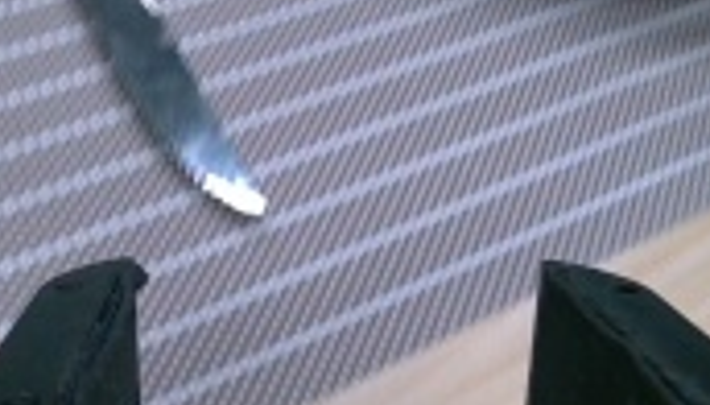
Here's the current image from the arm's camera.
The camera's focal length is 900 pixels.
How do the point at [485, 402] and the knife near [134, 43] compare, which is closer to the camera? point at [485, 402]
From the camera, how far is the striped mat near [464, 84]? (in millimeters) 219
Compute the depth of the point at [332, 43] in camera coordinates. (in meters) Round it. 0.22
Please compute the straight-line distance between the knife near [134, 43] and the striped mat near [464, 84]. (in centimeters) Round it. 8
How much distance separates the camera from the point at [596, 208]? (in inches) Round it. 8
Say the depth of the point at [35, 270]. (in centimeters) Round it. 17
